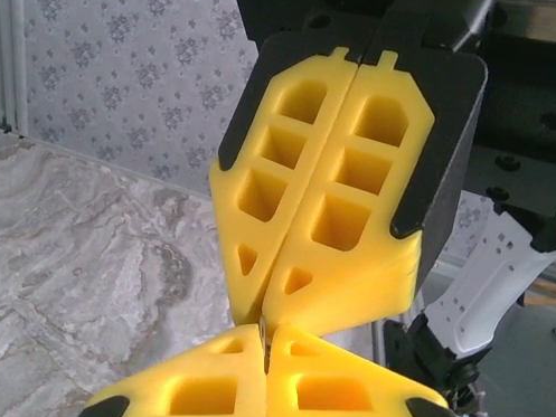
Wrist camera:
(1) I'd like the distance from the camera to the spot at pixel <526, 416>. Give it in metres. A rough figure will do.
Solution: 0.66 m or so.
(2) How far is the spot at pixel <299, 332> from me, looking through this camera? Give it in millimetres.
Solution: 88 mm.
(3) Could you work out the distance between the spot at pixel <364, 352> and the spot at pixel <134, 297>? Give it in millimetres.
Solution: Looks like 337 mm.
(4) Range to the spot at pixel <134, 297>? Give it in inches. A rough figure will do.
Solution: It's roughly 23 in from the lens.
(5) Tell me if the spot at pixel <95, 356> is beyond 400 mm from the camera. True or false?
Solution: true
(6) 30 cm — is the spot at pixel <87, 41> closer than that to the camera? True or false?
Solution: false
